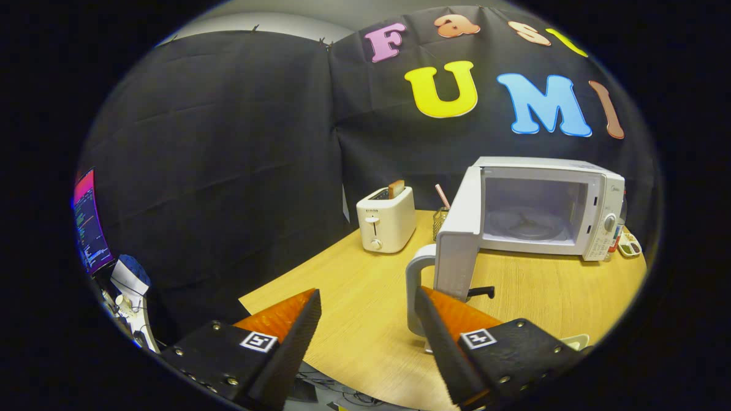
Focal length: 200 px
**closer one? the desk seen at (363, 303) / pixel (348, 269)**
The desk seen at (363, 303), by the look of it.

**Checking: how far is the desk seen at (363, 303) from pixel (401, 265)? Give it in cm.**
Straight line: 16.3cm.

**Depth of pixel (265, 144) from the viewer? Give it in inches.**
I'd say 28.7in.

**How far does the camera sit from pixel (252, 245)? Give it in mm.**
Close to 722mm.

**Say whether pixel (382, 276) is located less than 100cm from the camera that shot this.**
yes

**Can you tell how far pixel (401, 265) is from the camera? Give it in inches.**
That's 19.2in.

